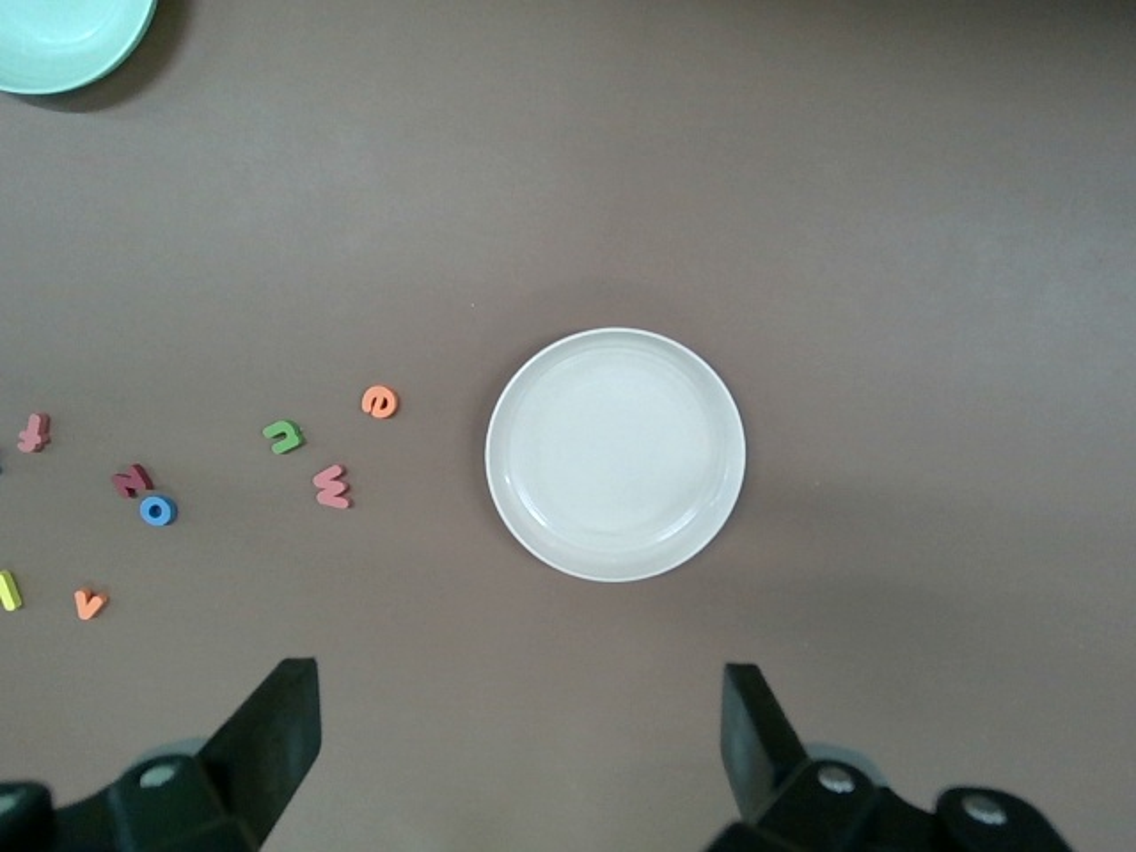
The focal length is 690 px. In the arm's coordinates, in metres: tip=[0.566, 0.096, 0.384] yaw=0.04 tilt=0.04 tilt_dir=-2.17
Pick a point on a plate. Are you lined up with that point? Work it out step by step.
Plate: pixel (616, 439)
Going straight down, the gripper lands at: (565, 433)
Error right in the image ≈ 0.040 m
Error up in the image ≈ -0.006 m
Image right, in the arm's axes = (cos(yaw), sin(yaw)) = (cos(0.04), sin(0.04)) = (0.999, 0.040)
Image up, in the arm's axes = (-sin(yaw), cos(yaw)) = (-0.040, 0.999)
Move = error right · image right + error up · image up = 0.040 · (0.999, 0.040) + (-0.006) · (-0.040, 0.999) = (0.040, -0.004) m
Goal = tip + move = (0.566, 0.096) + (0.040, -0.004) = (0.606, 0.092) m
Length of the move = √(0.040² + (-0.004)²) = 0.040 m
Lined up (within 0.02 m)? 0.040 ≥ 0.02, so no
